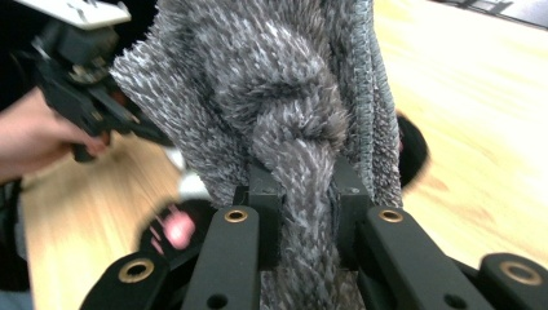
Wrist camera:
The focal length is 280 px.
1. Tell me the distance from the viewpoint to the spot at pixel [305, 213].
7.6 cm
2. Range to the spot at pixel [456, 65]?
32.1 cm
3. between the spot at pixel [206, 173] and the spot at pixel [115, 203] which is further from camera
the spot at pixel [115, 203]
4. How much distance lies between the spot at pixel [305, 213] and the spot at pixel [243, 141], point to point?
4.0 cm
5. Estimate depth: the spot at pixel [447, 249].
21.3 cm
6. How far does the spot at pixel [243, 141] lie from the point of view of this shot?
10.4 cm
